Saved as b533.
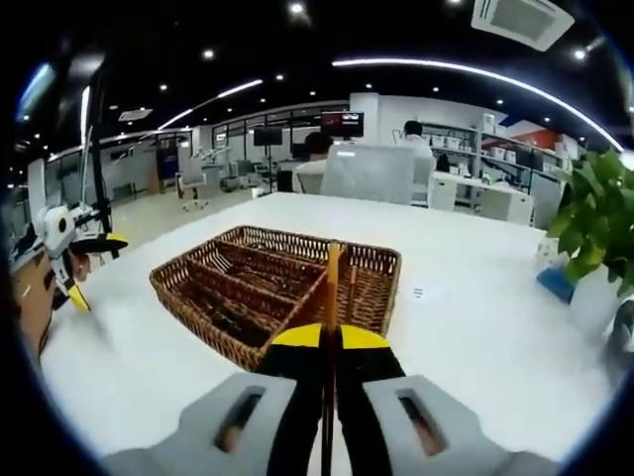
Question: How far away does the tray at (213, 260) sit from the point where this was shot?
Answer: ~36.6 centimeters.

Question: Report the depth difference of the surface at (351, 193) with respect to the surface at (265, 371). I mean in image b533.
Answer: ~94.0 centimeters.

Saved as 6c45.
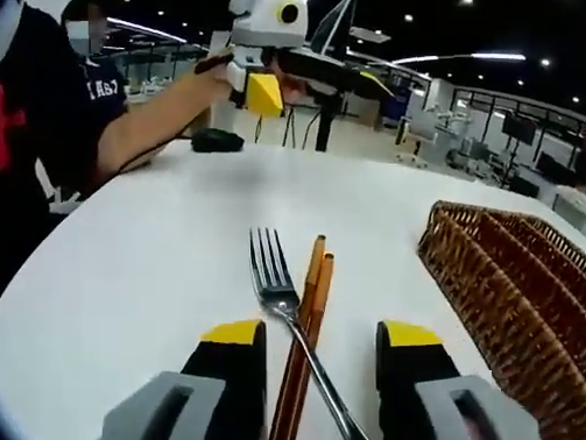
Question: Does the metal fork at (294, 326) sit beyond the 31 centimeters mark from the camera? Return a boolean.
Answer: False

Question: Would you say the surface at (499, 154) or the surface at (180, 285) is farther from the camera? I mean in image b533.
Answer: The surface at (499, 154).

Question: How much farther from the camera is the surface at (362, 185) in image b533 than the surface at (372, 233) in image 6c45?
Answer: 74.4 centimeters.

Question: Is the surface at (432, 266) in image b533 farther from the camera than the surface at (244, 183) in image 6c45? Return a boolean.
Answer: True

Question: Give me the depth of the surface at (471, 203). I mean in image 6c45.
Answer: ~37.9 centimeters.

